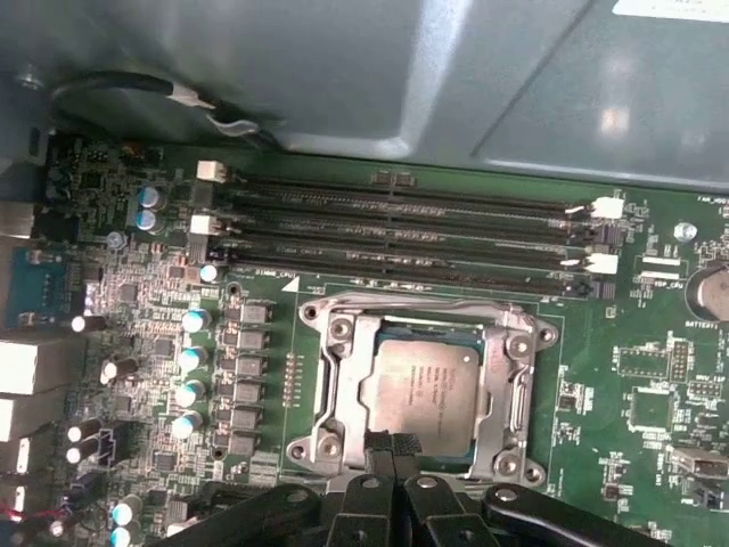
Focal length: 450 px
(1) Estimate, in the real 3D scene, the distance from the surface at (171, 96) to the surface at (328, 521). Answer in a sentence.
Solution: It comes to 5.1 inches.
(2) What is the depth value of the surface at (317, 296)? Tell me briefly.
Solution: Looks like 7.2 inches.
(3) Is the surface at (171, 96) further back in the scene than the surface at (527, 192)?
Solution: No
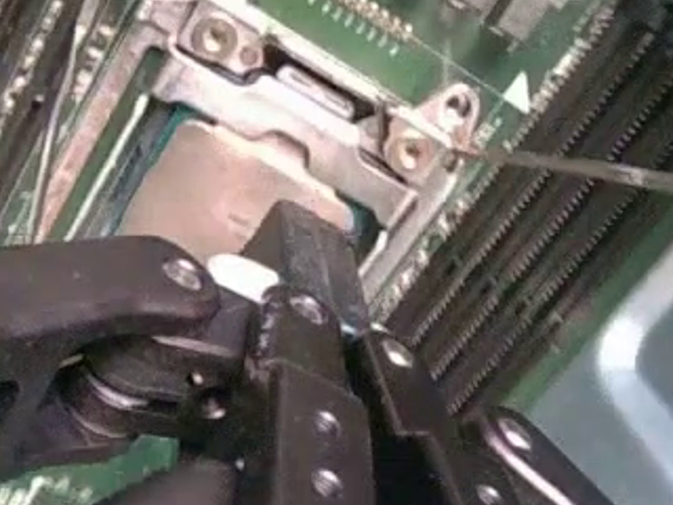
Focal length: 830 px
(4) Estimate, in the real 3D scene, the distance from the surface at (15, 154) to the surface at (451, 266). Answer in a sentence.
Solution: It comes to 3.9 inches.
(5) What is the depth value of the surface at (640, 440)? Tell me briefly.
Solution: Looks like 7.3 inches.
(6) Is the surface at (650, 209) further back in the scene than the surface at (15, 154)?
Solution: Yes
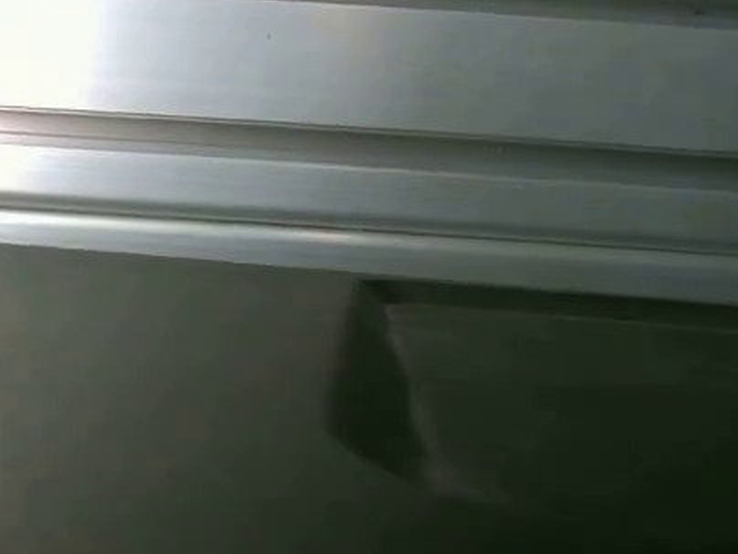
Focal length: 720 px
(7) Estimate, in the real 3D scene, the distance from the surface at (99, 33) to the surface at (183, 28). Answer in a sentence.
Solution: It comes to 0.9 inches.
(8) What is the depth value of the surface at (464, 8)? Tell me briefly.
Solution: Looks like 7.3 inches.
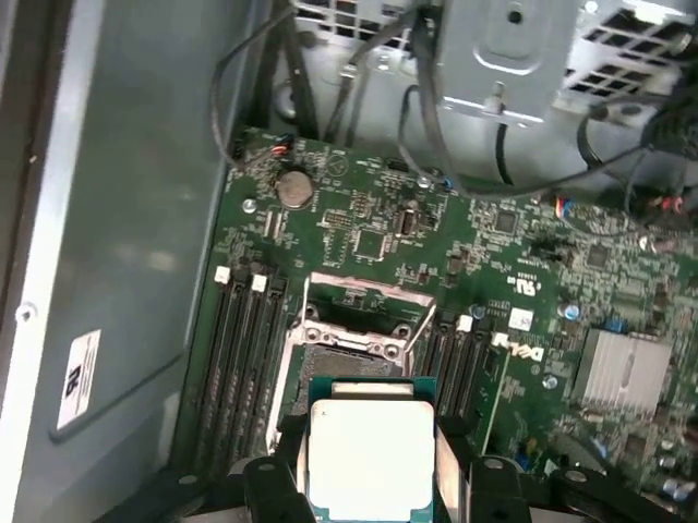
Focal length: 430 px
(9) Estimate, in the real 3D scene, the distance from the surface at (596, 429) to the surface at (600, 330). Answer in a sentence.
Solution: It comes to 2.5 inches.
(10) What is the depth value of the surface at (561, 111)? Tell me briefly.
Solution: Looks like 10.3 inches.
